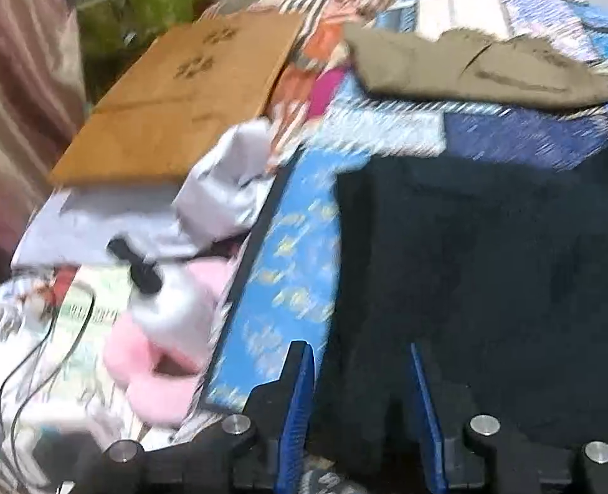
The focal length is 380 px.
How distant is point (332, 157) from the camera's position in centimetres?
27.9

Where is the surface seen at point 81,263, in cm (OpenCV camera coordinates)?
(-33.0, 2.1, 49.9)

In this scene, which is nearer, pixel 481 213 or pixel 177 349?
pixel 481 213

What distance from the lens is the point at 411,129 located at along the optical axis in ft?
1.185

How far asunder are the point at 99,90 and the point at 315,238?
1735 millimetres

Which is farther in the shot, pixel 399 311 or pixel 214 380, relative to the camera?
pixel 214 380

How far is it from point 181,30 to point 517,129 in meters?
0.754

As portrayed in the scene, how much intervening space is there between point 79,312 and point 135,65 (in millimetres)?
499

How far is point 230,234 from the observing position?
0.418 meters

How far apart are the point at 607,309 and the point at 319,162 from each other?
21.4 centimetres

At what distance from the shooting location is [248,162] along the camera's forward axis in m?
0.427

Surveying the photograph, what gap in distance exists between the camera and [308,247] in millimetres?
231

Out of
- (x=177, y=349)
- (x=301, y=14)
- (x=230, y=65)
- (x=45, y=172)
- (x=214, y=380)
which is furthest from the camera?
(x=45, y=172)

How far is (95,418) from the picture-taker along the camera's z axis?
0.328 metres

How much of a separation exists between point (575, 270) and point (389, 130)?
0.247 metres

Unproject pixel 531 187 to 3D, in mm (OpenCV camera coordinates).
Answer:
(139, -38, 205)

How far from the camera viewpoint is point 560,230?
179 millimetres

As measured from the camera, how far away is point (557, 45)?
1.616ft

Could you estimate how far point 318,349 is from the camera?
190mm

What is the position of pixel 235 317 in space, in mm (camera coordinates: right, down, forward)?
(-39, 39, 210)

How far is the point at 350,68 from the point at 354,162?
26.4 centimetres

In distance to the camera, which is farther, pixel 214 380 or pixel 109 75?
pixel 109 75

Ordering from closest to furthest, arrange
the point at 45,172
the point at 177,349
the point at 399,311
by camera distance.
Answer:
the point at 399,311
the point at 177,349
the point at 45,172
